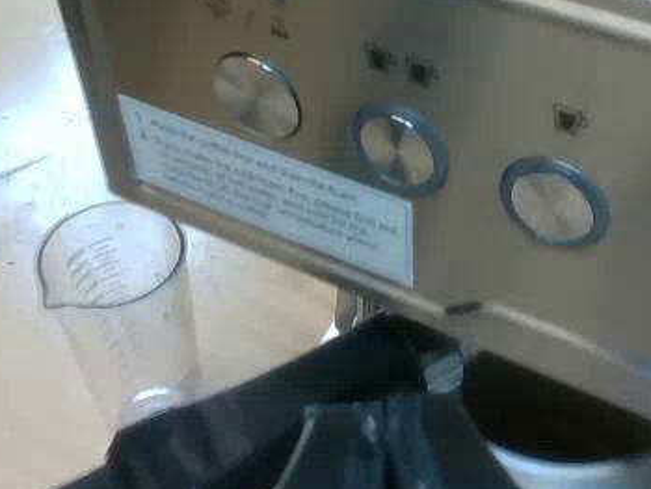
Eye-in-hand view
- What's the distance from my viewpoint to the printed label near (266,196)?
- 9.4 in.
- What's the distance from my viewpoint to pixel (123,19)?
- 8.7 in.
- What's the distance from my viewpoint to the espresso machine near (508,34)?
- 6.9 in.
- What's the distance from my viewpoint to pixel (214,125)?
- 9.1 in.
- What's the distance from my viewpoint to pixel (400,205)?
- 8.6 in.
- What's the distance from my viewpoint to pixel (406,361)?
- 10.6 in.
